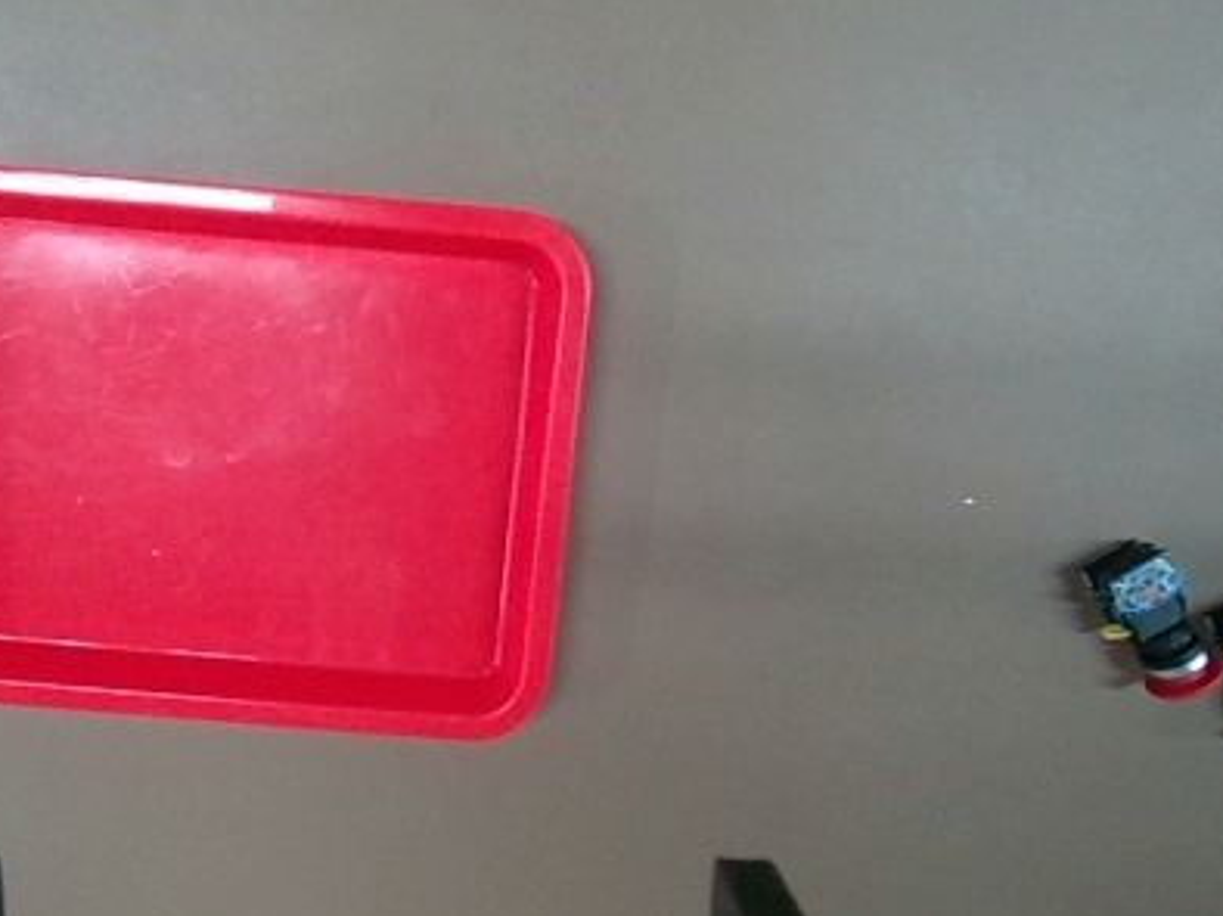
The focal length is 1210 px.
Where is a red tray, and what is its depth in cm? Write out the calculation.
Pixel: (234, 445)
Endpoints: (202, 716), (245, 190)
Size in the image = √((245 − 202)² + (716 − 190)²) = 528 px
Physical size ≈ 26.0 cm
Depth = focal length × physical size / size in the image = 1210 × 26.0 / 528 = 59.6 cm
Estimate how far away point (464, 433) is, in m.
0.61
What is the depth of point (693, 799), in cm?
65.2
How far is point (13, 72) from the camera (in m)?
0.57
